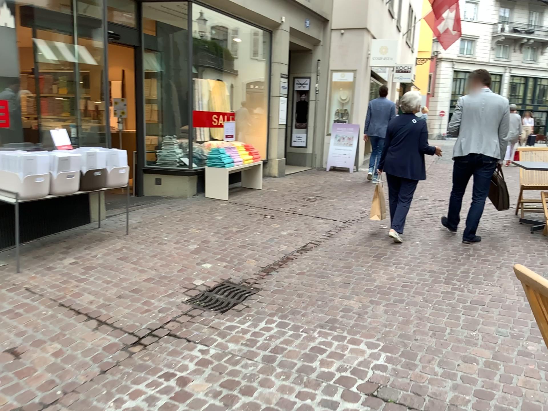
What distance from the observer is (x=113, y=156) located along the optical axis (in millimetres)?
4770

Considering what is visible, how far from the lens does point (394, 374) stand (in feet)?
8.06

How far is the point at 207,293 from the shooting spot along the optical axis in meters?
3.70

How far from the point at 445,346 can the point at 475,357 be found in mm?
178

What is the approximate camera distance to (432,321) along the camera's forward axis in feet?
10.0

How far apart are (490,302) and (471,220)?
165 cm

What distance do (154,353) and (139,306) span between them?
2.35ft

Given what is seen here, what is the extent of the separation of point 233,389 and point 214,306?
1.12m

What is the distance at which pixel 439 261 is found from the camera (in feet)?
14.0

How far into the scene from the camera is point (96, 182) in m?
4.60

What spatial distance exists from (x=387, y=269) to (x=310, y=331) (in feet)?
4.56

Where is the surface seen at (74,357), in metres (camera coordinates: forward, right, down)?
(2.77, -1.18, 0.92)

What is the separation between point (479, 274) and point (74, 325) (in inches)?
128

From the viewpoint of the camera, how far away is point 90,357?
2768 mm

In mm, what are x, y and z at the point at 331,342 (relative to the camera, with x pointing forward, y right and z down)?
(2828, 387, 849)

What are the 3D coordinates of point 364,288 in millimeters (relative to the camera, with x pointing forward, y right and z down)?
(3672, 761, 671)

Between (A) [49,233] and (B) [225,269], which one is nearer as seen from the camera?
(B) [225,269]

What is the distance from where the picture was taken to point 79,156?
4359mm

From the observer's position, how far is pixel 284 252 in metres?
4.66
